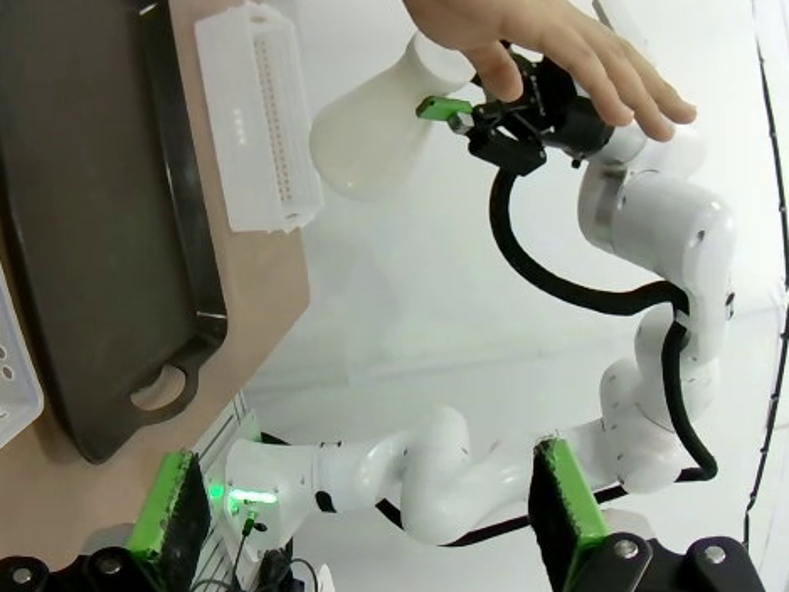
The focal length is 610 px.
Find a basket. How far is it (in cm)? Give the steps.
Pixel: (249, 49)
Edges: (240, 6), (278, 229)
Size in the image = √((278 - 240)² + (229 - 6)²) = 226 px
Physical size ≈ 27.5 cm
Depth = focal length × physical size / size in the image = 610 × 27.5 / 226 = 74.2 cm
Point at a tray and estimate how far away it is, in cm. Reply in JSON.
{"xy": [88, 128], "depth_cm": 46.8}
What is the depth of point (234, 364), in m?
0.718
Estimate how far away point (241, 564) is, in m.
0.973
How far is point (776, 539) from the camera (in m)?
1.654
